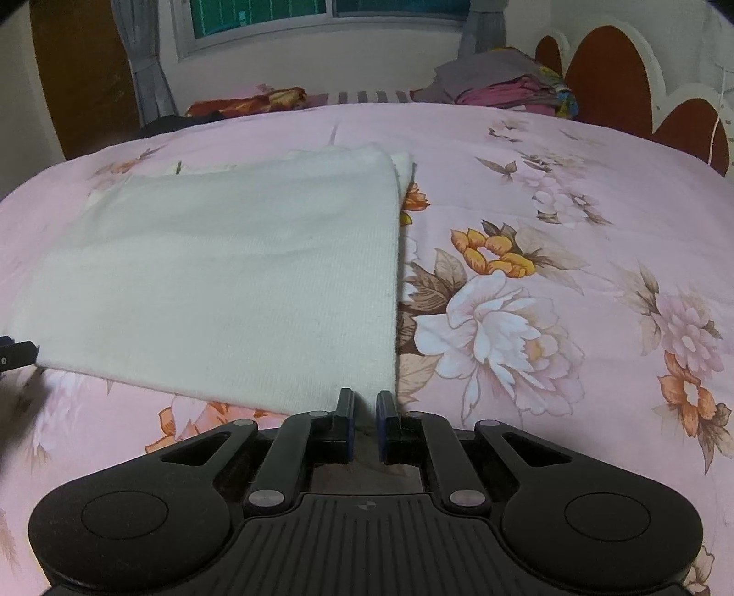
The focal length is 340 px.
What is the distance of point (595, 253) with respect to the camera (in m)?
0.228

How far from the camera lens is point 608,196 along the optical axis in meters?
0.290

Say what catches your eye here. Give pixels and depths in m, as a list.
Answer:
- white garment (229, 284): 0.208 m

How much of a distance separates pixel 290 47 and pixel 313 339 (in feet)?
6.164

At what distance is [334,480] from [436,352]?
0.085m

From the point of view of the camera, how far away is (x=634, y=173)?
341 mm

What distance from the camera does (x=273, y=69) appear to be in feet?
4.657

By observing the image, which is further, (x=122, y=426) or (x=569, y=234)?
(x=569, y=234)

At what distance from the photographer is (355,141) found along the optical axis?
35.7 cm

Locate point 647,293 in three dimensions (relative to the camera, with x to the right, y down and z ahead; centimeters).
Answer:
(21.6, -2.0, 19.8)

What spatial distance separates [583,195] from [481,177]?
4.48 inches

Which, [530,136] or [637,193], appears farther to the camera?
[530,136]

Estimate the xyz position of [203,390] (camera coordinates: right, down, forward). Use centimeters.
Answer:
(-8.4, 3.7, 15.8)

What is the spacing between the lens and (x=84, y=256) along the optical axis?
0.243 meters

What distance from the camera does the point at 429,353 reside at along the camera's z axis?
17.5cm

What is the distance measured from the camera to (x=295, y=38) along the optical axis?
1302 mm

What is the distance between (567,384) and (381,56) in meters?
1.869

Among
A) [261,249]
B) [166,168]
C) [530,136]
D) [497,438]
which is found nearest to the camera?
[497,438]
